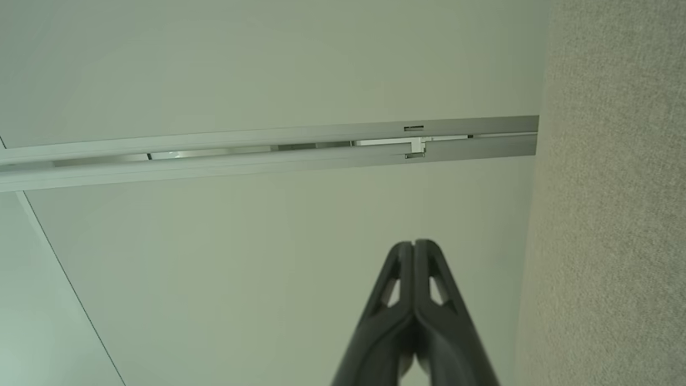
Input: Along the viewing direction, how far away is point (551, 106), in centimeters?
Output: About 34.4 centimeters
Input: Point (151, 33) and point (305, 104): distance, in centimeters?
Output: About 25.0 centimeters
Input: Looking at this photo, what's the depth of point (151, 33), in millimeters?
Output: About 685 millimeters
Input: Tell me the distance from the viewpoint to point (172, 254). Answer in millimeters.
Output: About 821 millimeters
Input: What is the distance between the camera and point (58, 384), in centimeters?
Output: About 94.1 centimeters
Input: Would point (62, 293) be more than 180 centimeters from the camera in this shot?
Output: No
